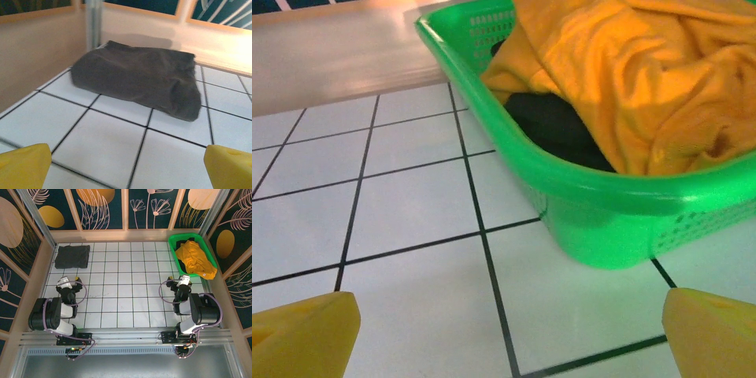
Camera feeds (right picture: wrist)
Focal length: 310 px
the basket located at (599,205) z-depth: 11 centimeters.
the dark cloth located at (555,126) depth estimate: 19 centimeters.
the orange-yellow t-shirt located at (638,79) z-depth: 15 centimeters.
the surface at (671,45) camera distance: 16 centimeters.
the surface at (288,246) depth value: 23 centimeters.
the surface at (701,303) camera distance: 8 centimeters.
